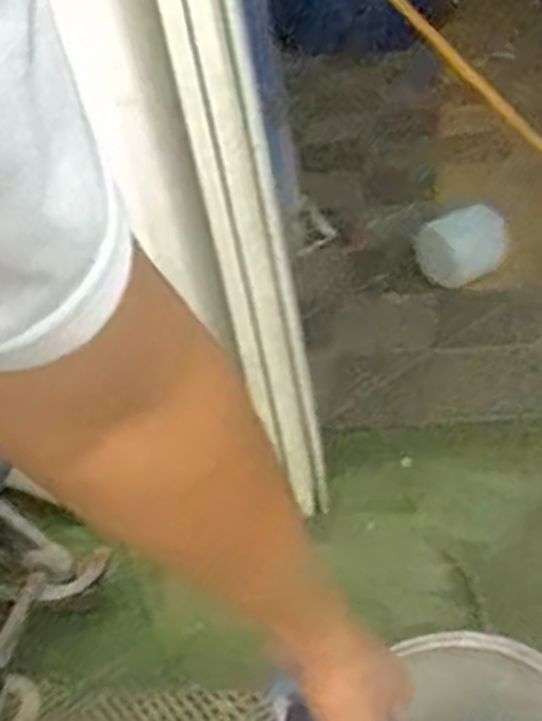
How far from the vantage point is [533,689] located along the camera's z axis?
79.1 cm

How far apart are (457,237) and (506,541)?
26.65 inches

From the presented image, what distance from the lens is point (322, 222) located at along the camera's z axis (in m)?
2.028

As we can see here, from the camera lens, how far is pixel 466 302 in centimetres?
176.5

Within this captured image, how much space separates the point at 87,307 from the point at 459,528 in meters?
1.221

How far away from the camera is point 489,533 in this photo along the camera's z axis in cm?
142.7

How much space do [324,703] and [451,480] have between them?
40.16 inches

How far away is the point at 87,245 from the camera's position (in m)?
0.295

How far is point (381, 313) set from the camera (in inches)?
72.42

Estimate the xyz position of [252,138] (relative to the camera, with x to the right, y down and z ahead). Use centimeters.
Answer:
(-1.9, -26.6, 108.8)

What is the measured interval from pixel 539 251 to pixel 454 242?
17.5cm

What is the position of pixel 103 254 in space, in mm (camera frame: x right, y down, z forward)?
(-52, -35, 303)

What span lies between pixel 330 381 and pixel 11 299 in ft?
5.123

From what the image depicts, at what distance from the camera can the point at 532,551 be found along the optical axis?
137.4cm

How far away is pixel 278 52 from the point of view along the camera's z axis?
1.904 meters

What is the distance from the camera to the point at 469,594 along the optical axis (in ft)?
4.160

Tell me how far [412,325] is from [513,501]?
46.1 cm

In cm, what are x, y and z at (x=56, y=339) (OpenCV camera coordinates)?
(-6.9, -0.8, 31.2)
